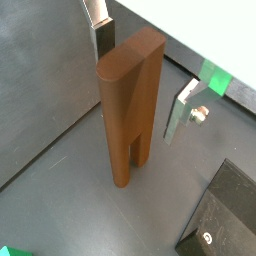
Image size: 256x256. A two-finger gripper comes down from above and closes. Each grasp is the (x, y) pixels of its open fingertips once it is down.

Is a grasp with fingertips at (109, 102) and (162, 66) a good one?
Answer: No

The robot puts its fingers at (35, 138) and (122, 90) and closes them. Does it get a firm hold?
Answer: No

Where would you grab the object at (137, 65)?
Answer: [[96, 119], [166, 72]]

